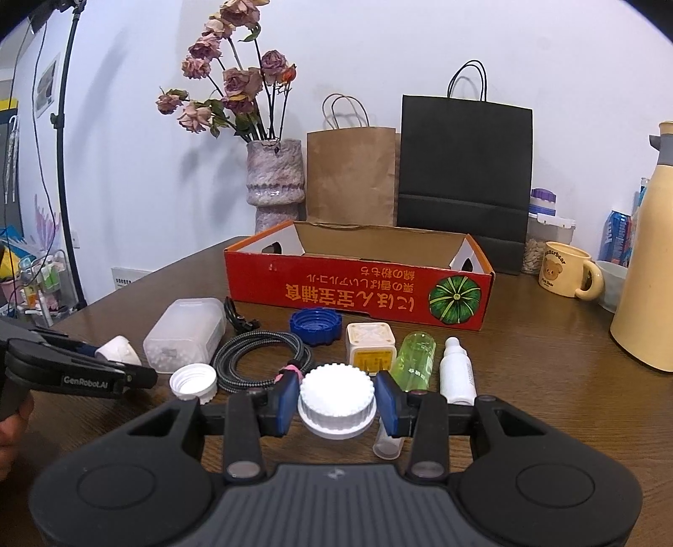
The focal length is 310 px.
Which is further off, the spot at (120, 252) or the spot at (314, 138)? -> spot at (120, 252)
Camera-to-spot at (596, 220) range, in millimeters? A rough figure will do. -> 527
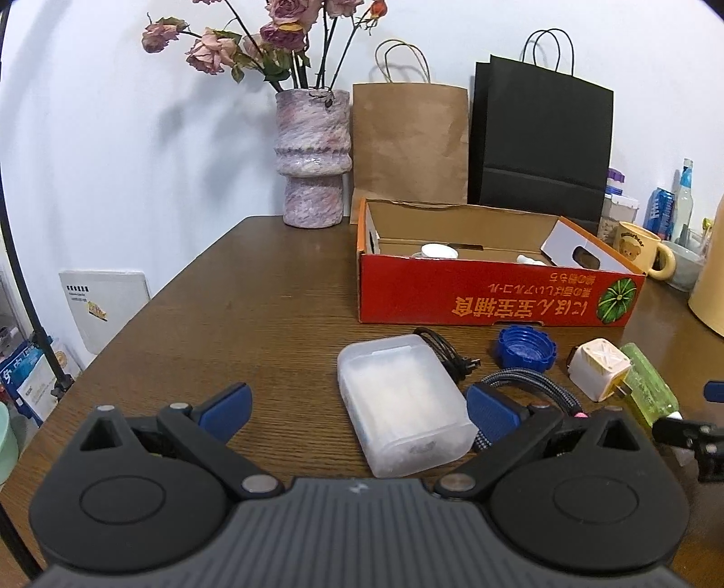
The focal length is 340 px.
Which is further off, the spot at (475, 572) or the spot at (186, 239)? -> spot at (186, 239)
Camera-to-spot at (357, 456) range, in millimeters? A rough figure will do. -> 192
